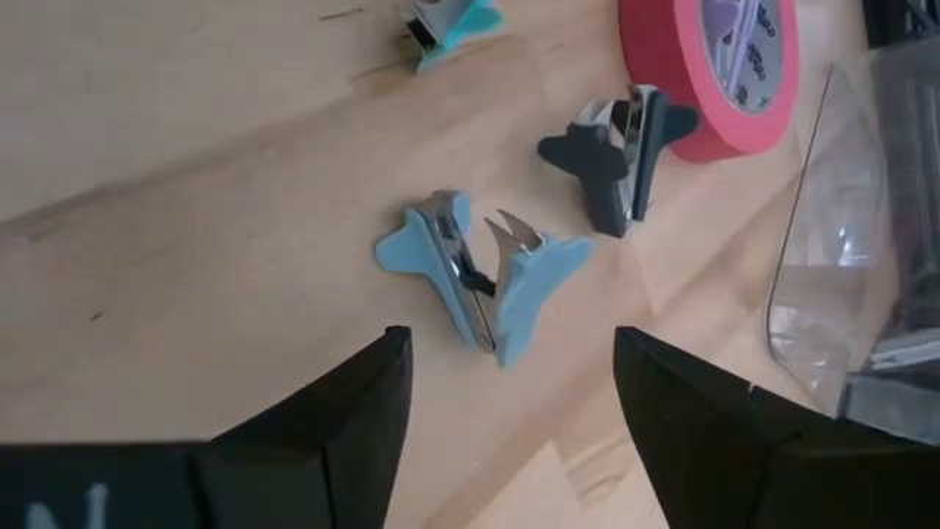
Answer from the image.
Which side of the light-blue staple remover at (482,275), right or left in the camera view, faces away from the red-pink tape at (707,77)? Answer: Left
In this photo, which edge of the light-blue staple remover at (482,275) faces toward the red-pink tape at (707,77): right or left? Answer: Right
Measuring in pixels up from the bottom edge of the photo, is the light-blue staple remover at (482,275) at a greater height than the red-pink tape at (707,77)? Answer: No
